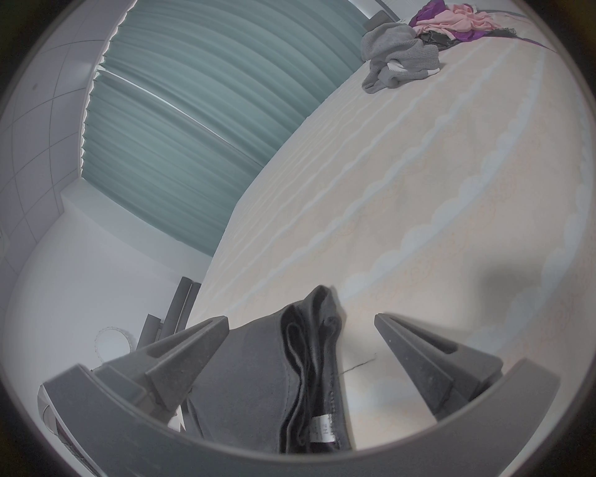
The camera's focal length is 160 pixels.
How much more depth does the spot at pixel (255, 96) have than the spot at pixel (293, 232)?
79.6 centimeters
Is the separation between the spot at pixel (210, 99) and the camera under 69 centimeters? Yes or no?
No
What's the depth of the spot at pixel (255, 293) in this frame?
23.2 centimeters
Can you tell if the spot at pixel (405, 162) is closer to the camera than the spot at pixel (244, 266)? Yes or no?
Yes
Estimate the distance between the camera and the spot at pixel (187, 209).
172.8 centimeters
